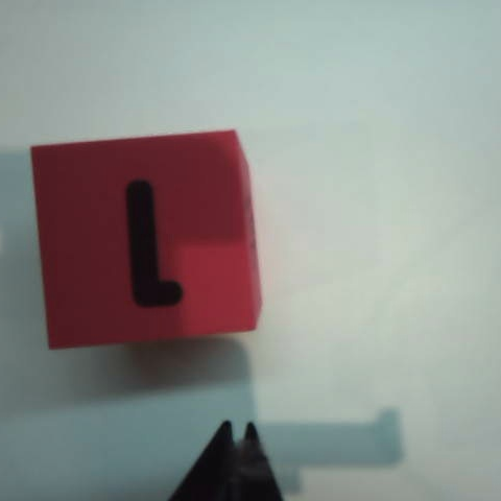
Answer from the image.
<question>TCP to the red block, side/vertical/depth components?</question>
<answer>2.4 cm left, 2.6 cm up, 3.7 cm forward</answer>
